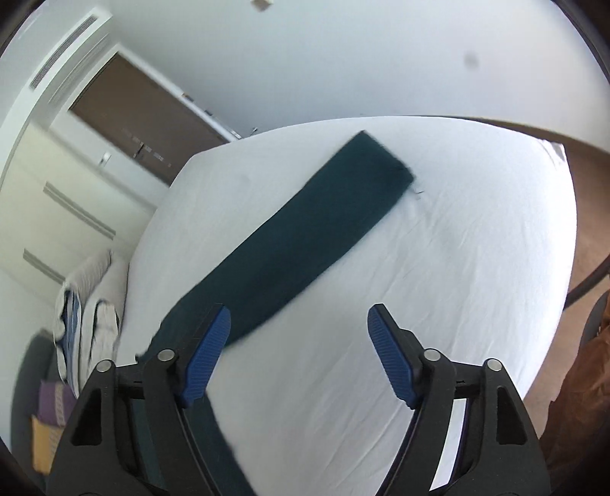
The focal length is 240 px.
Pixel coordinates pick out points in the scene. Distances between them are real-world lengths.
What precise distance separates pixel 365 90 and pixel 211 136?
2.268 meters

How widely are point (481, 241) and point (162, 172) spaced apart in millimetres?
3068

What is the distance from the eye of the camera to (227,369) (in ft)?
0.795

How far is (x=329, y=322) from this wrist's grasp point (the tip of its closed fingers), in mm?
72

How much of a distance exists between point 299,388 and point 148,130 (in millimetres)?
3104

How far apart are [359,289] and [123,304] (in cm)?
105.2

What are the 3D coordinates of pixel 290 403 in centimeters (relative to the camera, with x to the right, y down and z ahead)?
(-1.0, 13.3, 17.2)

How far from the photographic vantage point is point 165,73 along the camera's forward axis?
1637 millimetres

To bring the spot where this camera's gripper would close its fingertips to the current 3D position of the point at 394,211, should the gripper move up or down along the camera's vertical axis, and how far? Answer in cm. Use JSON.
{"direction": "up", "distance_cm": 6.9}

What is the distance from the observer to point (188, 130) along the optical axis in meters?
2.432

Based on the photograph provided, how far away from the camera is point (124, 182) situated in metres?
2.076

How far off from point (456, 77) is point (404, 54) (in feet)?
0.731

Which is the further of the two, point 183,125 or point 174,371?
point 183,125

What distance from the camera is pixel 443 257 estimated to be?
0.155 m

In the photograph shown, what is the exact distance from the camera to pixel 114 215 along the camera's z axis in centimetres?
194.7

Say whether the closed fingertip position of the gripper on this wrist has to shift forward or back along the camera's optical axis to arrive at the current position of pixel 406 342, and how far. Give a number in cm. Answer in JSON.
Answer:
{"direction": "back", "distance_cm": 5.1}

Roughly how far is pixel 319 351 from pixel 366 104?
122.6cm

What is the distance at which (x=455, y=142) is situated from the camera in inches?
7.51

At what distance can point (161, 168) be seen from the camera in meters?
2.417

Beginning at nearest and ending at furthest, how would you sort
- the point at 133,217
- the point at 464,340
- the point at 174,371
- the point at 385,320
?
the point at 174,371 → the point at 385,320 → the point at 464,340 → the point at 133,217

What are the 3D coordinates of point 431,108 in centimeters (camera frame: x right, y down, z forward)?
(57.4, -61.3, 81.4)

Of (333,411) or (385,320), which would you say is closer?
(385,320)

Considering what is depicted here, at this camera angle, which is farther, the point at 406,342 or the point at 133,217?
the point at 133,217

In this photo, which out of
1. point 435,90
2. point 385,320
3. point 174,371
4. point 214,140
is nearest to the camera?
point 174,371

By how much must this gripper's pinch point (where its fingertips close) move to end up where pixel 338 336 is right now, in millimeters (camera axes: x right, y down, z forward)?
(28, 35, 52)

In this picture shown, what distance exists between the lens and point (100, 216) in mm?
1830

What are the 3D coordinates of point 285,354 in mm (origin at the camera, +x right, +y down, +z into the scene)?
(-16, 99, 204)
